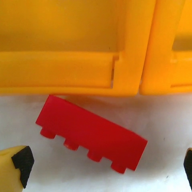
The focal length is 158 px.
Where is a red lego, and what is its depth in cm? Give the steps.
Position in the image: (89, 136)
Edges: (40, 111), (140, 159)
Apparent size = sqrt((140 - 40)^2 + (159 - 111)^2) = 111 px
Actual size ≈ 6.9 cm
Distance = focal length * actual size / apparent size = 158 * 6.9 / 111 = 9.8 cm
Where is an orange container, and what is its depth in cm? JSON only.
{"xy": [53, 74], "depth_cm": 8.7}
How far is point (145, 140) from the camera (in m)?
0.097
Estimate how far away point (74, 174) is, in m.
0.118
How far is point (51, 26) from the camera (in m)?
0.129
